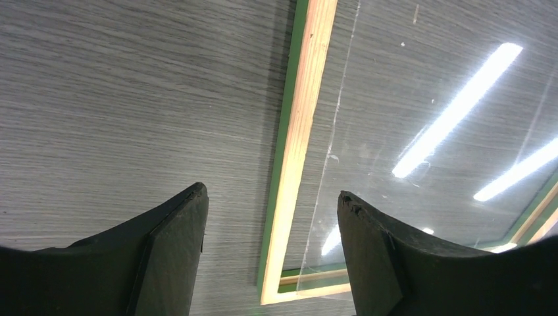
1. distance camera pixel (348,74)
In m, please. Number only.
0.18
2. Depth check: which is nearer the camera, pixel (257,237) or pixel (143,190)?
pixel (143,190)
3. How far are pixel (394,160) and pixel (145,70) from each other in m? Number only.
0.20
